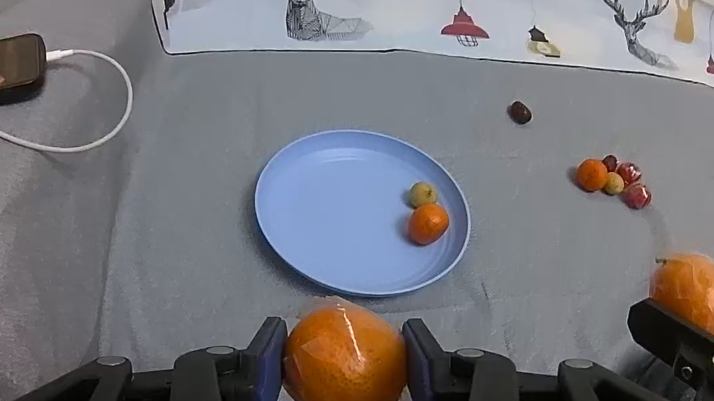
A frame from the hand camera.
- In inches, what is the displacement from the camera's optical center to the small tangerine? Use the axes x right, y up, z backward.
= [2.8, -0.6, -17.3]
